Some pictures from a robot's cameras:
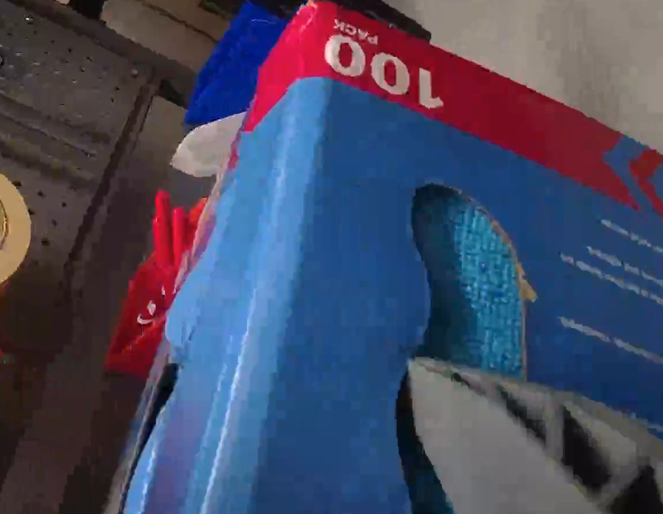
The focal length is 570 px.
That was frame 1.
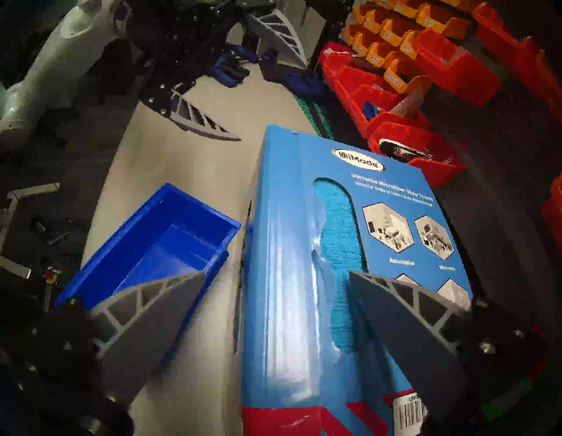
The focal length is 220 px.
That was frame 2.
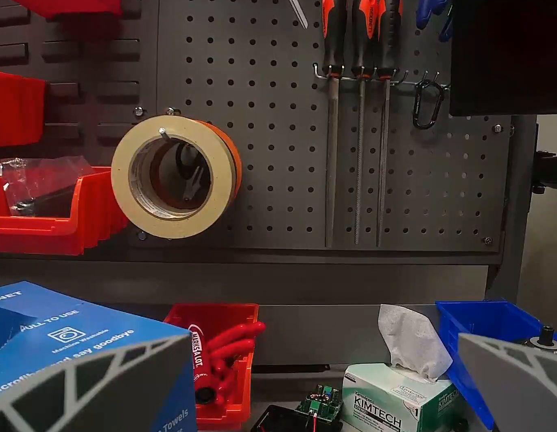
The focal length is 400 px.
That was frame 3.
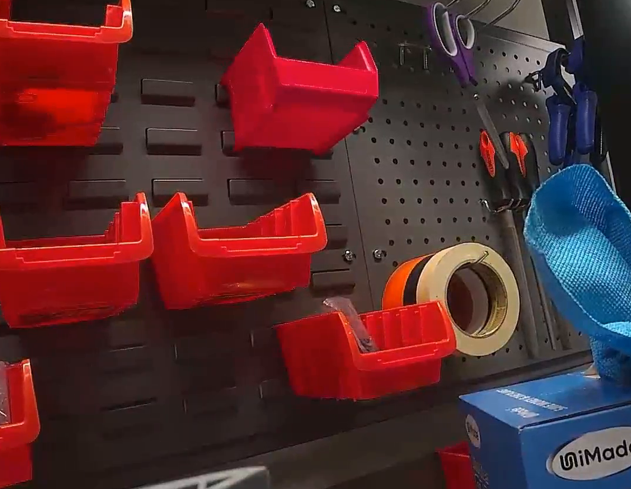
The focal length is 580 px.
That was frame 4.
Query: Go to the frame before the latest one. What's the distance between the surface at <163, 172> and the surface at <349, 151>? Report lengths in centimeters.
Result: 22.5 cm.
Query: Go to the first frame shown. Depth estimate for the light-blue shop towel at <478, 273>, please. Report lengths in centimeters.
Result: 13.5 cm.
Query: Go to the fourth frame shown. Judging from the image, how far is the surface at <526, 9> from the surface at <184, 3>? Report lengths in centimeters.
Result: 67.4 cm.
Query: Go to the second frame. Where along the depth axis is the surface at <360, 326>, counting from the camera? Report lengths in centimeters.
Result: 10.8 cm.
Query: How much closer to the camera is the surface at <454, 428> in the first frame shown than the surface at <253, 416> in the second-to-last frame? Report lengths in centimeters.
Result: 41.3 cm.
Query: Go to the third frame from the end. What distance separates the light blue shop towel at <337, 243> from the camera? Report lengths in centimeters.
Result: 13.5 cm.
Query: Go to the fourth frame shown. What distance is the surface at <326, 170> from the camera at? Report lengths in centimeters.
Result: 65.8 cm.
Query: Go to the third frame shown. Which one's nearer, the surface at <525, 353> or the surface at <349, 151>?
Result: The surface at <525, 353>.
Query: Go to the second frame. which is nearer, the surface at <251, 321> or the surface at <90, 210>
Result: The surface at <251, 321>.
